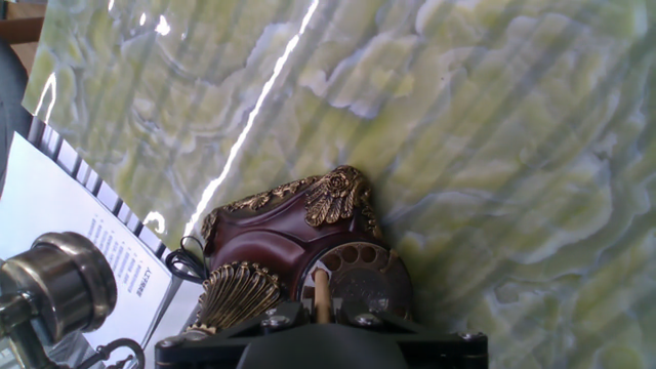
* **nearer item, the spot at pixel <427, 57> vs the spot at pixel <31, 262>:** spot at pixel <31, 262>
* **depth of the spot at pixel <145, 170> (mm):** 527
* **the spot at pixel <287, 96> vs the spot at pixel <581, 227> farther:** spot at pixel <287, 96>
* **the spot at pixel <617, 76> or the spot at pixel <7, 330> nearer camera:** spot at pixel <7, 330>
